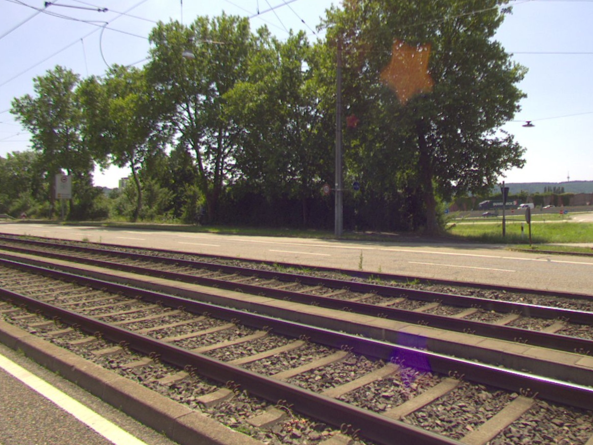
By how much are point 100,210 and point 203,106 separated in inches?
883

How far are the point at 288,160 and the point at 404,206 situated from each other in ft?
29.1

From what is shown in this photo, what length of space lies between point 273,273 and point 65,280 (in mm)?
4405

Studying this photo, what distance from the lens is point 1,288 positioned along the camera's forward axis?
11055mm

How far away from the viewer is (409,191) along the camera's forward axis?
122 ft

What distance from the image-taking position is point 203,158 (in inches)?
1741

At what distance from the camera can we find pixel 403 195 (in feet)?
123

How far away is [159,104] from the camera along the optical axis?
41542mm

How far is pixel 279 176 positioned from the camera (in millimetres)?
34632

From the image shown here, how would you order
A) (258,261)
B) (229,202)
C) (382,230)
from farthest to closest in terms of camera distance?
(229,202) > (382,230) > (258,261)

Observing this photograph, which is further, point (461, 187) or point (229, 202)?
point (229, 202)

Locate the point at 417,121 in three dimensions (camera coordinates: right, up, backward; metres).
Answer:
(6.50, 5.24, -26.37)

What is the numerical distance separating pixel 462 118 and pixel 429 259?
16.0 meters

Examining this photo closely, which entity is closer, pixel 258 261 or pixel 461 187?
pixel 258 261

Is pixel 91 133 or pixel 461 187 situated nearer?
pixel 461 187

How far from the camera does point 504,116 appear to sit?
27.9 meters

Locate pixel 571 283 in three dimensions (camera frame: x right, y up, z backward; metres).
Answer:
(5.68, -1.24, -9.98)

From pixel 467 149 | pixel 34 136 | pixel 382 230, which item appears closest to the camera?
pixel 467 149

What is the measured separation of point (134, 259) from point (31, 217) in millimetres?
61613

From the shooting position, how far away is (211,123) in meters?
41.3

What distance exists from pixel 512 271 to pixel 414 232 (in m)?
23.2

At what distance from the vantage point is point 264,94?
36709 millimetres

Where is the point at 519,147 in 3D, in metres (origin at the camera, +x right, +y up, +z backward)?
(13.41, 4.36, -28.96)
